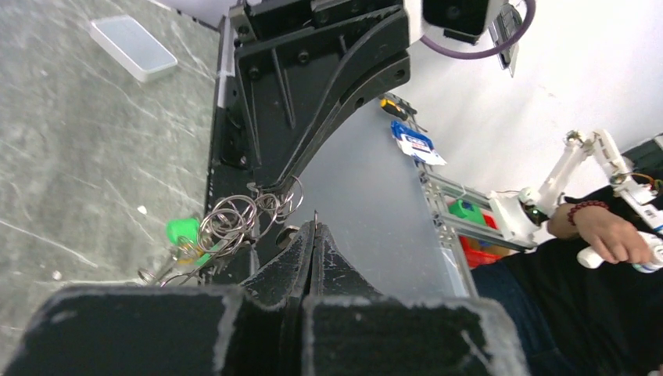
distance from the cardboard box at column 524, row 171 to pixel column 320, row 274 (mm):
Not in frame
est. distance pixel column 196, row 213 to the pale flat box at column 134, row 48 (mm):
273
pixel column 404, row 283 depth value (mm):
606
pixel column 439, row 305 z distance from camera (mm):
33
